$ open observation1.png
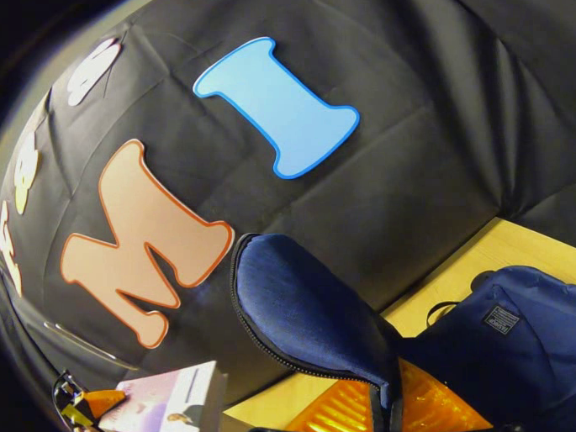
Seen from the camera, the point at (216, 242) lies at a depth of 0.411 meters.
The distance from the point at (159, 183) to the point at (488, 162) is 0.552 meters.
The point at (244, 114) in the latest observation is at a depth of 0.383 meters.
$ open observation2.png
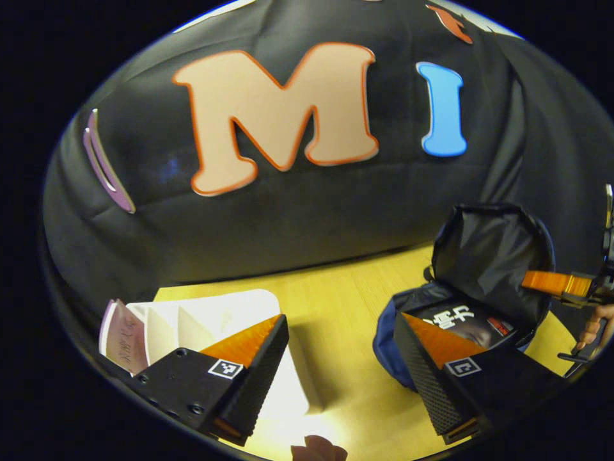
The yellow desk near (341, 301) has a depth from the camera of 0.447 meters.
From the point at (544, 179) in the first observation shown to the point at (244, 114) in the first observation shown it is 0.557 meters.
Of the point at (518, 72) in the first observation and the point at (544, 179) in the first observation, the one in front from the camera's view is the point at (518, 72) in the first observation.
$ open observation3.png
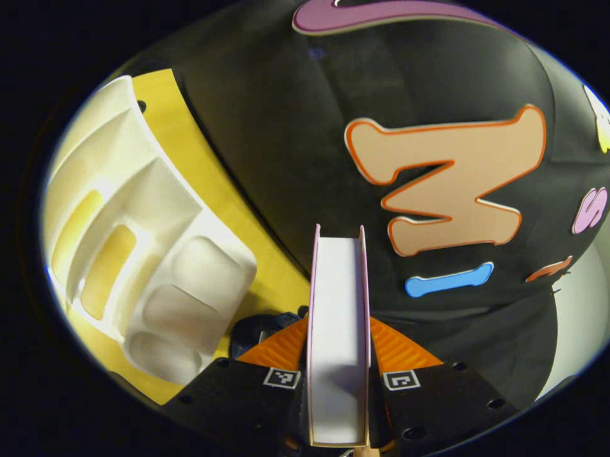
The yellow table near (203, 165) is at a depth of 0.382 meters.
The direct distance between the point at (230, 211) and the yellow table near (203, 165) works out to 0.135 meters.
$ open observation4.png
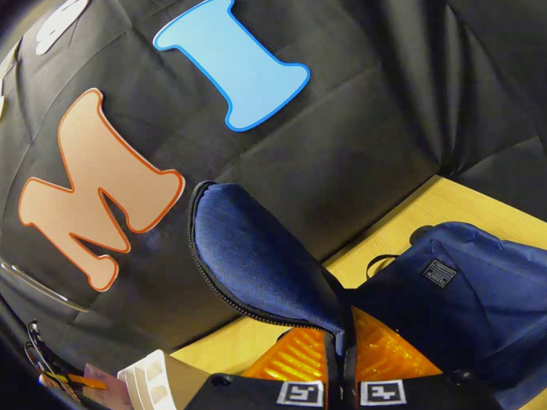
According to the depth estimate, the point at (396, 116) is 0.375 meters from the camera.
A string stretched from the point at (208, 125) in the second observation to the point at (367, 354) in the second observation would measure 0.541 meters.
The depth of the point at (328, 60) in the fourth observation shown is 0.335 meters.
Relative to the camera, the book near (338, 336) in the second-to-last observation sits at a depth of 0.097 meters.
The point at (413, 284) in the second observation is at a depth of 0.449 meters.
